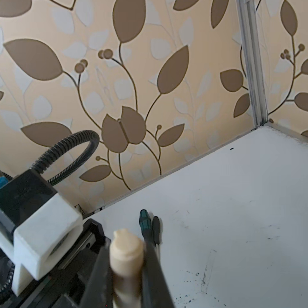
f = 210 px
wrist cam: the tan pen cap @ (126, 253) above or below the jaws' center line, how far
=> Up by 1.6 centimetres
